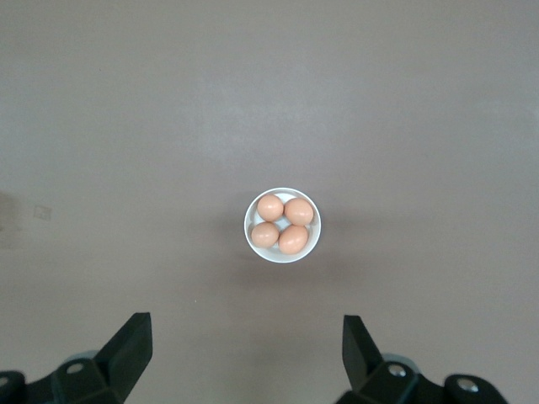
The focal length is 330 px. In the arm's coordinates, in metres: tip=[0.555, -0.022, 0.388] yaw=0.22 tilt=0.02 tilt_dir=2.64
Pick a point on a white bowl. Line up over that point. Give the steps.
White bowl: pixel (282, 225)
Spot straight below the gripper: (266, 220)
Error right in the image ≈ 0.025 m
Error up in the image ≈ -0.013 m
Image right, in the arm's axes = (cos(yaw), sin(yaw)) = (cos(0.22), sin(0.22)) = (0.976, 0.218)
Image up, in the arm's axes = (-sin(yaw), cos(yaw)) = (-0.218, 0.976)
Move = error right × image right + error up × image up = 0.025 × (0.976, 0.218) + (-0.013) × (-0.218, 0.976) = (0.027, -0.007) m
New position = tip + move = (0.555, -0.022) + (0.027, -0.007) = (0.582, -0.029) m
Distance to move = √(0.027² + (-0.007)²) = 0.028 m
Lined up before the move (within 0.02 m)? 0.028 ≥ 0.02, so no
